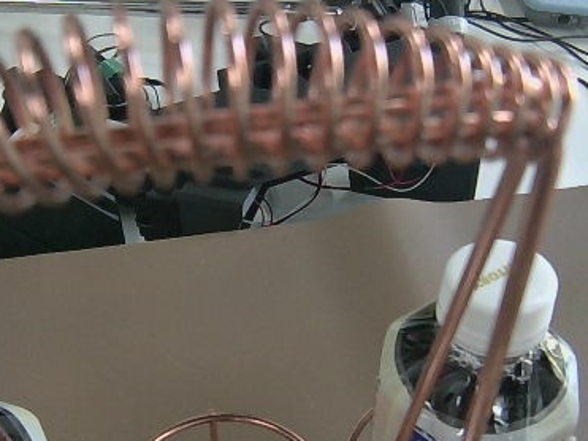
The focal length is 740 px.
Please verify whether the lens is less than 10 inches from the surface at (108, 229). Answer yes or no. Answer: no
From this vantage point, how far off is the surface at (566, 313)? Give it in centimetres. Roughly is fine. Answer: about 47 centimetres
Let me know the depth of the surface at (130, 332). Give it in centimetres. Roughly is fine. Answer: about 45 centimetres
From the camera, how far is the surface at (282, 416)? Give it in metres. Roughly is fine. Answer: about 0.41 metres
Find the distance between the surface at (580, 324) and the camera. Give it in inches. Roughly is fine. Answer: about 18 inches
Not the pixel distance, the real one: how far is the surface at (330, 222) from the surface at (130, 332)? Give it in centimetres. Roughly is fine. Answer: about 16 centimetres
